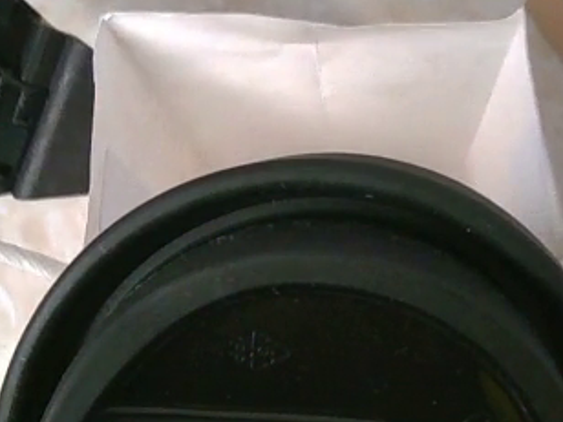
Query: the depth at point (161, 209), in millimeters? No need to be exact.
Result: Approx. 92mm
Query: how far away is point (77, 172) from the camera in this shot
In millimeters, please. No need to be exact.
Result: Approx. 264mm
Query: Range to the takeout coffee at (309, 413), in millimeters? No need to be exact.
Result: Approx. 83mm
Query: Depth of point (450, 357) from the viewer, in millimeters? No need to be exact.
Result: Approx. 81mm
Query: From this vantage point, how far off is point (39, 284), in millimeters? No need to be exact.
Result: Approx. 464mm
Query: Which of point (21, 216) and point (560, 421) is at the front, depth-wise?
Result: Point (560, 421)
Query: What is the direct line distance between the takeout coffee at (309, 413) and point (560, 421), in millimeters? No need to be exact.
Result: Approx. 28mm
Query: Depth to point (434, 357), please. In millimeters, please. No need to be exact.
Result: Approx. 81mm
